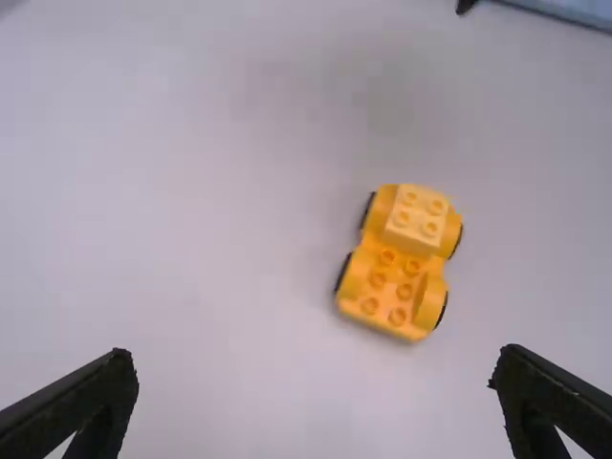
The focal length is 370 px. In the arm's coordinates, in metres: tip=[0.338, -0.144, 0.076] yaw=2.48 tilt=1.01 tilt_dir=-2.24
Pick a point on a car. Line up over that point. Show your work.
Car: at (394, 269)
Spot straight below the gripper: (313, 416)
Offset right in the image ≈ 0.046 m
Offset up in the image ≈ 0.074 m
Image right, in the arm's axes = (cos(yaw), sin(yaw)) = (cos(2.48), sin(2.48)) = (-0.789, 0.614)
Image up, in the arm's axes = (-sin(yaw), cos(yaw)) = (-0.614, -0.789)
Move = offset right * image right + offset up * image up = 0.046 * (-0.789, 0.614) + 0.074 * (-0.614, -0.789) = (-0.082, -0.030) m
New position = tip + move = (0.338, -0.144) + (-0.082, -0.030) = (0.256, -0.174) m
Length of the move = sqrt((-0.082)^2 + (-0.030)^2) = 0.087 m
Lined up already (within 0.02 m)? 0.087 >= 0.02, so no
